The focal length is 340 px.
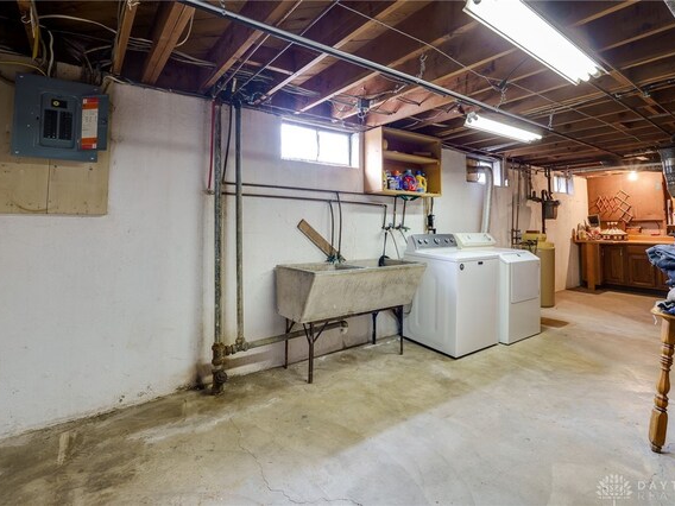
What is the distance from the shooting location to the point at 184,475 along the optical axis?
1723mm

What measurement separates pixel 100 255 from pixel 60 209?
0.36 metres

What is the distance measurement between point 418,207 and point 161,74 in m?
2.83

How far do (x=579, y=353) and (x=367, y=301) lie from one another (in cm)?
221

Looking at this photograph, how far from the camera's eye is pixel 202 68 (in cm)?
251

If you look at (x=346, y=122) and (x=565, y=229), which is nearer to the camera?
(x=346, y=122)

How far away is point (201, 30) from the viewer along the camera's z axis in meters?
2.11

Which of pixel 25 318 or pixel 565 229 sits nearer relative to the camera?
pixel 25 318

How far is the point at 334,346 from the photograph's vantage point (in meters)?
3.37

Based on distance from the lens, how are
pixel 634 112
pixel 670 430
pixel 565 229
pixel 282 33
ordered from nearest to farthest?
pixel 282 33 < pixel 670 430 < pixel 634 112 < pixel 565 229

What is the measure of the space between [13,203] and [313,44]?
1.97 metres

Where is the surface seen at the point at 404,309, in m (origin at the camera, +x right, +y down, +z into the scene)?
(0.75, 0.63, 3.73)

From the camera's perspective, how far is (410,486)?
5.30ft

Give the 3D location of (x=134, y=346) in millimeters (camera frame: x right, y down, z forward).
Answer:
(-1425, 658, 2429)

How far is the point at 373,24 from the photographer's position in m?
1.80

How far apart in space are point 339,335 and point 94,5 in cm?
299

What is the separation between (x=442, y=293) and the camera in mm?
3251

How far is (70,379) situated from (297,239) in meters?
1.87

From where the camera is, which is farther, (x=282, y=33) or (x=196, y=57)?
(x=196, y=57)

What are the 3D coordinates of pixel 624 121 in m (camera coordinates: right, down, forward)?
(2.93, -1.34, 3.35)

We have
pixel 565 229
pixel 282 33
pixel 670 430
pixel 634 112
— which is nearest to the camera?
pixel 282 33

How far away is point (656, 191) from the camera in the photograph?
6.12m

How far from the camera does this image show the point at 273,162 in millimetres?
2957
